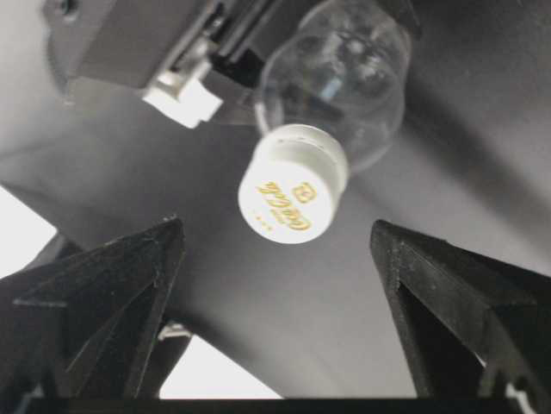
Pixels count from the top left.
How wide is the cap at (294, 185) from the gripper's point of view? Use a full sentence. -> The breadth of the cap at (294, 185) is about 1.2 in.
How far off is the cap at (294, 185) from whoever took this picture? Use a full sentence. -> The cap at (294, 185) lies at roughly 6.7 in from the camera.
